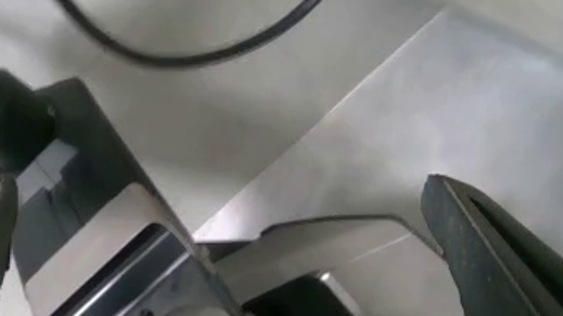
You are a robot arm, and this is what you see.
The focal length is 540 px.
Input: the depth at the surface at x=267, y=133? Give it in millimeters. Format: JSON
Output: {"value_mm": 907}
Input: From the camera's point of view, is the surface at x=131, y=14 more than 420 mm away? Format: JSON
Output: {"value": true}
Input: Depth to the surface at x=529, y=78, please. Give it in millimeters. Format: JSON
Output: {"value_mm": 888}
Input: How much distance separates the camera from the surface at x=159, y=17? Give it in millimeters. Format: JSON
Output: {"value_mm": 684}
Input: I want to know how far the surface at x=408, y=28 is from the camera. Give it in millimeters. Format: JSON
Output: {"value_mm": 912}
